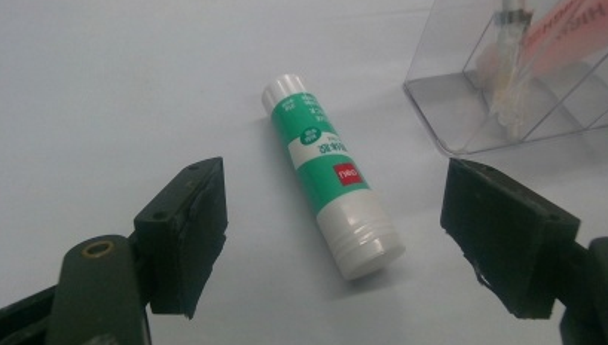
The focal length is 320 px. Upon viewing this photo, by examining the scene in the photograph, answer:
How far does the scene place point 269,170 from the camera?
15.7 cm

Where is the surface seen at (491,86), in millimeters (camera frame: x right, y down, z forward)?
(84, -38, 145)

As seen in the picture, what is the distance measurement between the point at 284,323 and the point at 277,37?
17.5 centimetres

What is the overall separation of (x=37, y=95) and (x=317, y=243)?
0.17 m

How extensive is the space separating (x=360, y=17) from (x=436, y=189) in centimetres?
14.6

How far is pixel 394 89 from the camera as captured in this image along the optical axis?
19.2cm

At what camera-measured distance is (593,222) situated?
14.9cm

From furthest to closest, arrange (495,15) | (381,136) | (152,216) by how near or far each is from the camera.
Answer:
(381,136), (495,15), (152,216)

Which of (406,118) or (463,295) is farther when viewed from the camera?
(406,118)

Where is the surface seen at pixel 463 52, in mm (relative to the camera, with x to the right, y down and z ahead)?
(76, -58, 155)

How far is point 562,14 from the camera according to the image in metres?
0.11

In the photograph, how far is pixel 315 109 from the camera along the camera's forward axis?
148 millimetres

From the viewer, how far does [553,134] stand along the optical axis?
17.2 centimetres

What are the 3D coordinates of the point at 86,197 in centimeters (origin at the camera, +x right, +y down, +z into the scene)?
(-9.8, 1.1, 14.4)

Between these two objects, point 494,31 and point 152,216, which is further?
point 494,31

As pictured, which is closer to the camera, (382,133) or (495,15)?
(495,15)

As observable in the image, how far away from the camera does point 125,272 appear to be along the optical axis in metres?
0.06

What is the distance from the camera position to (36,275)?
12.5 centimetres

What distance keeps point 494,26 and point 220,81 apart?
0.14m

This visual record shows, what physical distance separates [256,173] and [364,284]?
70mm

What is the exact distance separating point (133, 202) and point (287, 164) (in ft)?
0.24

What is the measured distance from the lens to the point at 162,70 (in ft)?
0.64

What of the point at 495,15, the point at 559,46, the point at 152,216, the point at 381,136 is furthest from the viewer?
the point at 381,136
